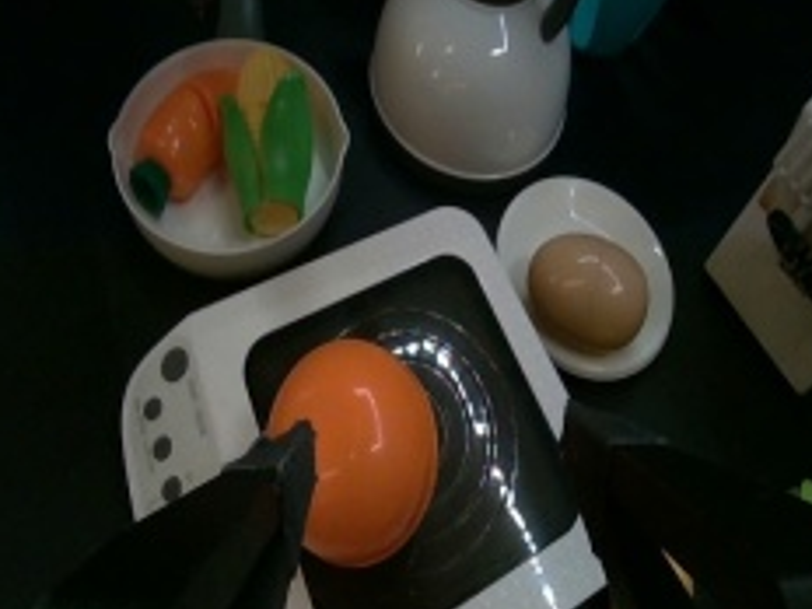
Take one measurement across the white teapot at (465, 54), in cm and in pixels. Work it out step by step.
True span ≈ 12.0 cm
Edges: (372, 54), (568, 54)
Apparent span = 568 - 372 = 196 px
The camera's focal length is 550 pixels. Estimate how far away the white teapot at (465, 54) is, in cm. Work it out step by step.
Depth = focal length * true span / apparent span = 550 * 12.0 / 196 = 33.7 cm
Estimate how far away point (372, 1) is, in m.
0.418
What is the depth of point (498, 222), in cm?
33.8
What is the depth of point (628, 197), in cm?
35.2
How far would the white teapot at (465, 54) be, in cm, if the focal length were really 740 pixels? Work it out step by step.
Depth = focal length * true span / apparent span = 740 * 12.0 / 196 = 45.3 cm
